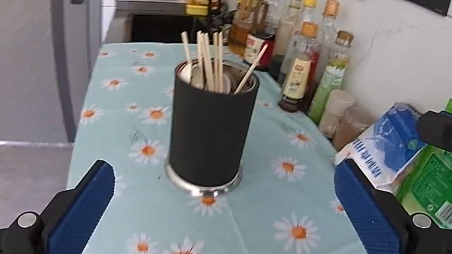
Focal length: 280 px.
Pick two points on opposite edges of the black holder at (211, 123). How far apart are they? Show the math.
Physical size ≈ 9.7 cm
Opposite edges: (171, 125), (246, 137)
Size in the image = sqrt((246 - 171)^2 + (137 - 125)^2) = 76 px
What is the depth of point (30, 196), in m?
1.137
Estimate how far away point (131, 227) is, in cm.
30.0
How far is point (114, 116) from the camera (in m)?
0.497
